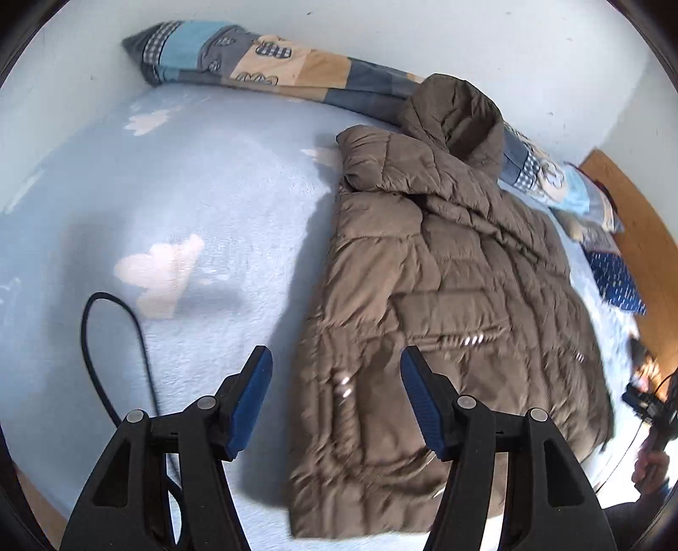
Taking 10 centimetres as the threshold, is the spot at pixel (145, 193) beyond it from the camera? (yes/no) yes
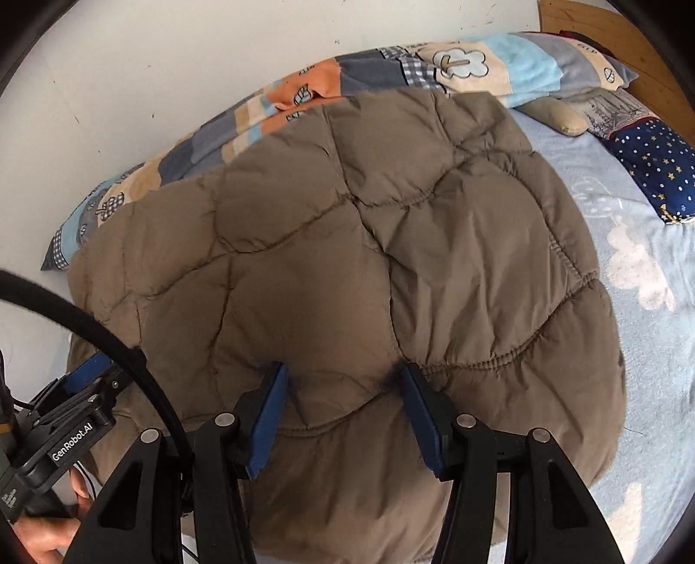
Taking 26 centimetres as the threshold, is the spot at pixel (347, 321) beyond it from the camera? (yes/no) no
